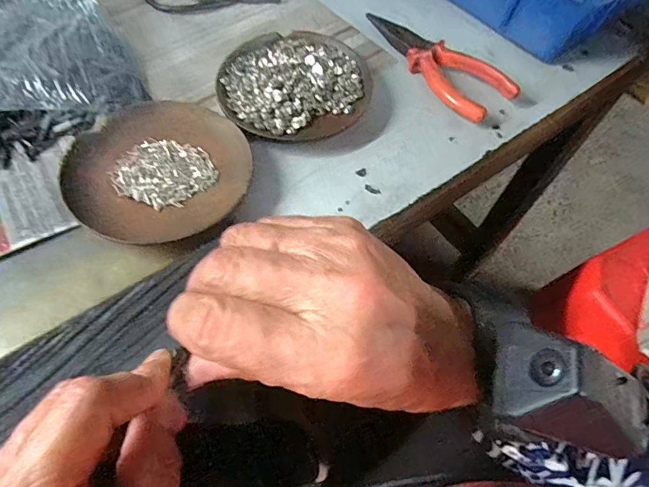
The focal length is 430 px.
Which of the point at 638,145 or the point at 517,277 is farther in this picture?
the point at 638,145

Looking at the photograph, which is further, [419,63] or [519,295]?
[519,295]

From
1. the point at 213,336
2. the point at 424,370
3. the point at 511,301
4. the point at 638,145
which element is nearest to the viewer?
the point at 213,336

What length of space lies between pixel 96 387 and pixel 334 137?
9.03 inches

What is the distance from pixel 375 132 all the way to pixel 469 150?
0.229ft

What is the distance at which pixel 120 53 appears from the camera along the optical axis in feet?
1.110

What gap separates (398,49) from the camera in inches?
14.30

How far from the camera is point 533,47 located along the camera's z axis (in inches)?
14.40

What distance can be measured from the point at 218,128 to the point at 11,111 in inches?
5.53

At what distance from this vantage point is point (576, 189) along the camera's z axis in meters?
1.152

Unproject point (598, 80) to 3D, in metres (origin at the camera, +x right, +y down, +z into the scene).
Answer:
(0.228, -0.135, 0.356)

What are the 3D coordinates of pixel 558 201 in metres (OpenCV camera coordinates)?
(0.620, -0.111, 1.135)

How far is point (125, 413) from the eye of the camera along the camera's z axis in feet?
0.462

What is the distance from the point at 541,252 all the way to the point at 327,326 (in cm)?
104.9

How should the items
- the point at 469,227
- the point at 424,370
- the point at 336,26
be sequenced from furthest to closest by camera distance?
the point at 469,227
the point at 336,26
the point at 424,370

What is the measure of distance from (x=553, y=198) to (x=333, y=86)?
3.340ft

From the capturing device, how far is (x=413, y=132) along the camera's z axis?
1.064ft

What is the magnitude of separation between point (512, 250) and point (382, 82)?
2.670 feet

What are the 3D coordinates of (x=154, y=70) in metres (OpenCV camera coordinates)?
(-0.137, -0.139, 0.344)

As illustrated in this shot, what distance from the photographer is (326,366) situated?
0.400 feet

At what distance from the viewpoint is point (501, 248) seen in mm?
1038

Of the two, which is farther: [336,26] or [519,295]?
[519,295]

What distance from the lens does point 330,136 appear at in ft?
1.024
